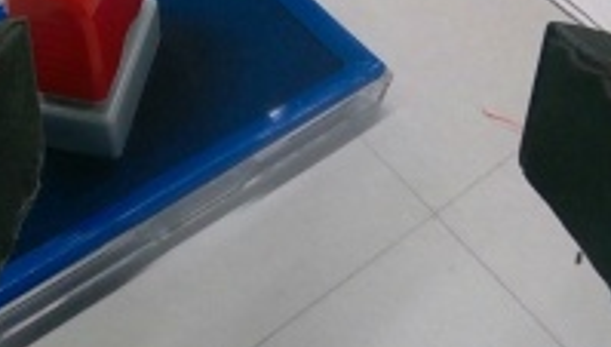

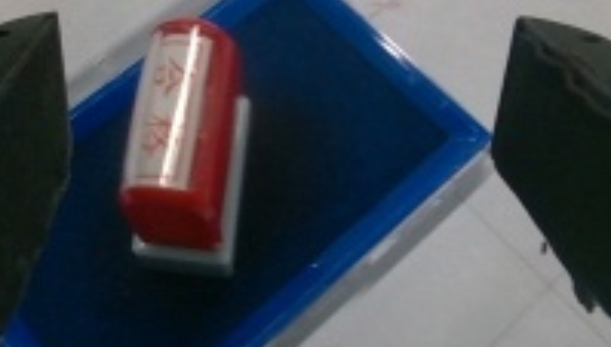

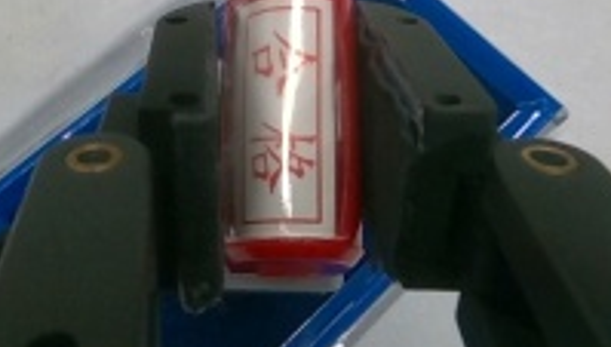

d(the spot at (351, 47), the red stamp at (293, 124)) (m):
0.017
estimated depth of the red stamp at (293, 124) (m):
0.102
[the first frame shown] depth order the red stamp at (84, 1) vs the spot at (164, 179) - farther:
spot at (164, 179)
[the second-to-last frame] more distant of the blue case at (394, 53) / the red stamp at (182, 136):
blue case
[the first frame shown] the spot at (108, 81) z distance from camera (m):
0.155
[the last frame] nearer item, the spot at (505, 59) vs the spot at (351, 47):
spot at (351, 47)
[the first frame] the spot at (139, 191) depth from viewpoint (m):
0.163
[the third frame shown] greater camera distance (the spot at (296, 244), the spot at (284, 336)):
spot at (284, 336)
